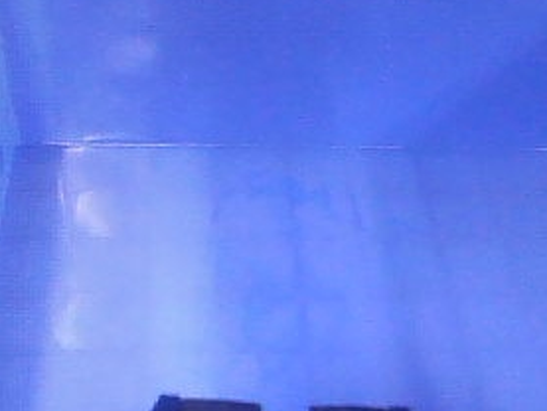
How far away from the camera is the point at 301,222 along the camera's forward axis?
0.43 metres

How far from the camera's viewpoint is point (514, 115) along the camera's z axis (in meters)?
0.45

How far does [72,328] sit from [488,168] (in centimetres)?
20.4

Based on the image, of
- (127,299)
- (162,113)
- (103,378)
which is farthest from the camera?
(162,113)

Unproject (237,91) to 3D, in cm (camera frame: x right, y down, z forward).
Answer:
(-1.6, -4.9, 43.0)

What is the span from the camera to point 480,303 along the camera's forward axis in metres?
0.40

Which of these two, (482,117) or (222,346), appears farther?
(482,117)

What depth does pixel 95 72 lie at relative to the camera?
1.362 feet

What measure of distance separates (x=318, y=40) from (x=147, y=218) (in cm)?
10.4

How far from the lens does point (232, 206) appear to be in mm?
429

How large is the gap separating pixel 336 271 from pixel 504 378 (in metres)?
0.08

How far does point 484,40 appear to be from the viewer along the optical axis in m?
0.42

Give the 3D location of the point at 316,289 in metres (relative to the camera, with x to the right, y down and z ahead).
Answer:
(0.017, 0.035, 0.402)

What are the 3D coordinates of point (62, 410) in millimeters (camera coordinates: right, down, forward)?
(-75, 73, 347)

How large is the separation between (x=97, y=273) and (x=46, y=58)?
9.2 centimetres

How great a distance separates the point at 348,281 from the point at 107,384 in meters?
0.11

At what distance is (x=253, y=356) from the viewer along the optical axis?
0.38m

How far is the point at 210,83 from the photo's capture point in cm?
42.5

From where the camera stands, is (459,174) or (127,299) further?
(459,174)

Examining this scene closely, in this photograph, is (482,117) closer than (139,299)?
No

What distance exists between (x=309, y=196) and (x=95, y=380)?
0.13 meters

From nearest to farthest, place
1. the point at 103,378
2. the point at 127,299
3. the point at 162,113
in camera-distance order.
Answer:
1. the point at 103,378
2. the point at 127,299
3. the point at 162,113

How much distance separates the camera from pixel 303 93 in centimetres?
43.3
